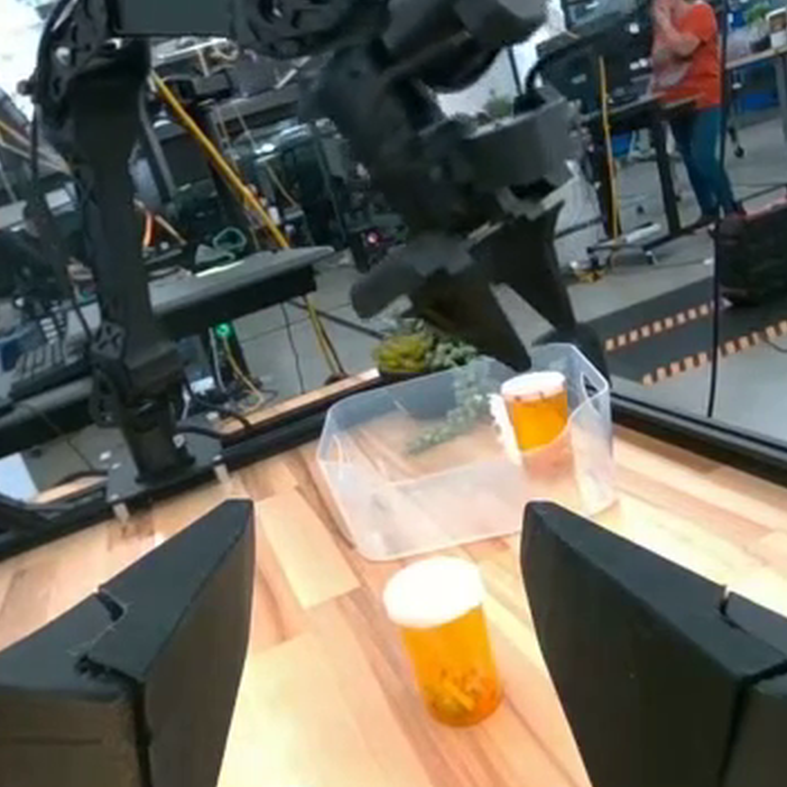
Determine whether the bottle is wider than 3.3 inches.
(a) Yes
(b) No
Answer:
(b)
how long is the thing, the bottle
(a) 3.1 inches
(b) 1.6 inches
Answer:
(a)
